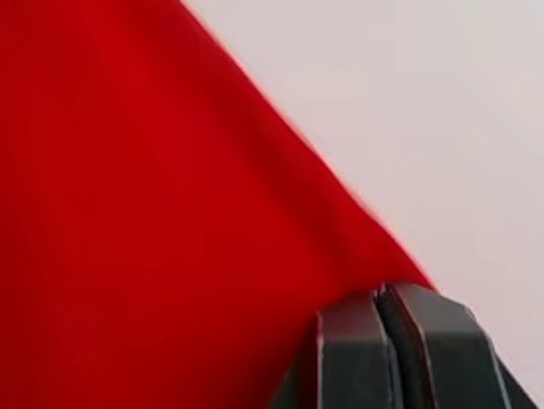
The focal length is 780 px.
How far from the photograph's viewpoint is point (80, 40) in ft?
0.354

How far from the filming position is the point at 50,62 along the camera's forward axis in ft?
0.346

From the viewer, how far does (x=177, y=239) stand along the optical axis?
97 mm

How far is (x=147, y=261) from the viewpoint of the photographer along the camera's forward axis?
0.310 ft

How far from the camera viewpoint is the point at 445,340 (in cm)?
7.0

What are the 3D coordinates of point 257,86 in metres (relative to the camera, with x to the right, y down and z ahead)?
(-0.002, -0.016, 0.112)

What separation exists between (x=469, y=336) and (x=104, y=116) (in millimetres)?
56

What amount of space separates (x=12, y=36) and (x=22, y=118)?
0.013 metres

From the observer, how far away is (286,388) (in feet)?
0.232

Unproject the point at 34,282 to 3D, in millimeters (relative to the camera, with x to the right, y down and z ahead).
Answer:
(-27, 9, 89)

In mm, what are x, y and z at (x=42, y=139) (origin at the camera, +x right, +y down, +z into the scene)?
(-28, -8, 100)

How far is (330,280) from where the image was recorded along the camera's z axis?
9.7 centimetres

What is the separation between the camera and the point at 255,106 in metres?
0.109

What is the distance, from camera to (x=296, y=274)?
0.097 meters
